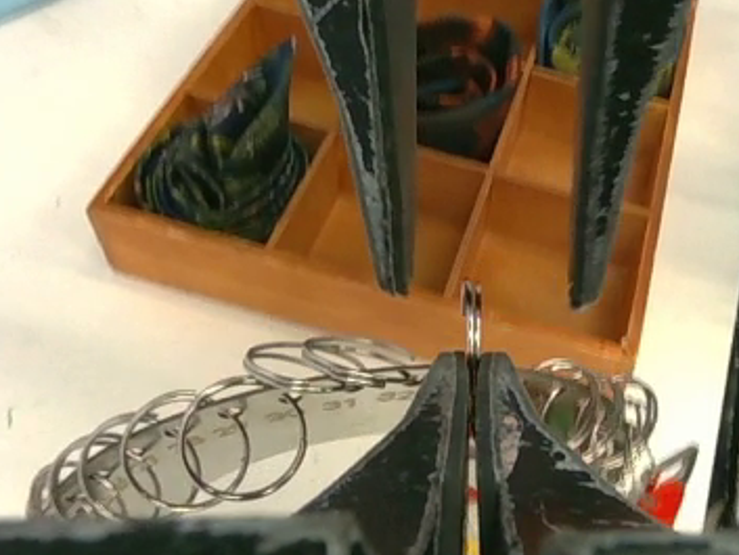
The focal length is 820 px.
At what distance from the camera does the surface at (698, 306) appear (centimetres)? 41.5
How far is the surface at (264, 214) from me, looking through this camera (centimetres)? 39.7
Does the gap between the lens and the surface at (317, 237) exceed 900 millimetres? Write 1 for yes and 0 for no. 0
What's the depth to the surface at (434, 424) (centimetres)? 10.9
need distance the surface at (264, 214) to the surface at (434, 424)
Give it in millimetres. 297
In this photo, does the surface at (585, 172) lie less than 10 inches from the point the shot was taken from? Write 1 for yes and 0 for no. 1
